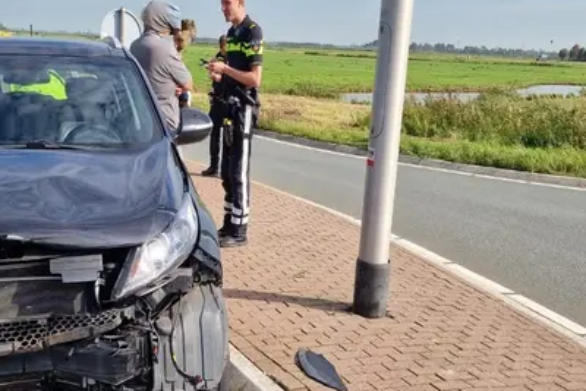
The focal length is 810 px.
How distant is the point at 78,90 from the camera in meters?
4.78

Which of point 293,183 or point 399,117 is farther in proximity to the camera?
point 293,183

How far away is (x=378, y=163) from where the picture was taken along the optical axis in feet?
17.7

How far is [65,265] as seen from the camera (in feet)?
10.3

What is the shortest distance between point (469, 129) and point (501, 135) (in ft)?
3.66

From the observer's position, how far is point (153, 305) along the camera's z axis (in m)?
3.21

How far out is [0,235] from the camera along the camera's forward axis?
3041 mm

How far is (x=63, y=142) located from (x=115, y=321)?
157 cm

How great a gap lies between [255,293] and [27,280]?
304 centimetres

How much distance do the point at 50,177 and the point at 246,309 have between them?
89.7 inches

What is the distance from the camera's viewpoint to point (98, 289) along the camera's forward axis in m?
3.15

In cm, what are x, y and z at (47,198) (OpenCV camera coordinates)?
(-106, 1, 341)

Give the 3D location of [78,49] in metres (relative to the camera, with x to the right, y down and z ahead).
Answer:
(-1.40, -0.95, 5.21)

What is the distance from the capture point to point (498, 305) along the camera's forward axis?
621cm

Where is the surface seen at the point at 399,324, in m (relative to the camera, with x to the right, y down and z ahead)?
(0.71, 0.87, 5.50)

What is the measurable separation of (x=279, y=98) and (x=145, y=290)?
38.8 m

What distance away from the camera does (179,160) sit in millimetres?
4437

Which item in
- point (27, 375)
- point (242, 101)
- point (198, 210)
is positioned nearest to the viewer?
point (27, 375)

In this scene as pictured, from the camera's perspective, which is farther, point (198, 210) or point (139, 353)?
point (198, 210)

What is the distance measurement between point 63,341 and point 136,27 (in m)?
10.7

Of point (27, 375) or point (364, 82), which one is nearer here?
point (27, 375)

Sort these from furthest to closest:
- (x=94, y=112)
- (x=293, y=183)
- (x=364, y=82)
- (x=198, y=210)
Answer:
(x=364, y=82)
(x=293, y=183)
(x=94, y=112)
(x=198, y=210)

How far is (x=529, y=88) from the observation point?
70.0 m
